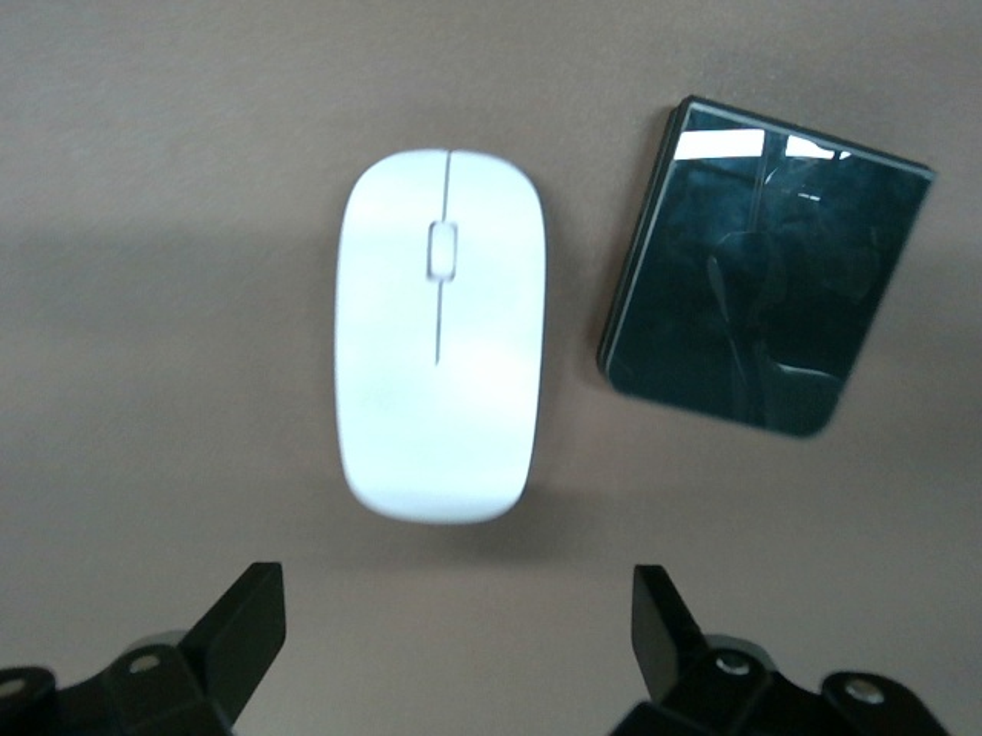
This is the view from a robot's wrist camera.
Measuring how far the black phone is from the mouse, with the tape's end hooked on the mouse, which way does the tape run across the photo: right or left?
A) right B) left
A

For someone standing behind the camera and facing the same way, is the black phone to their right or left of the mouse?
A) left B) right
B

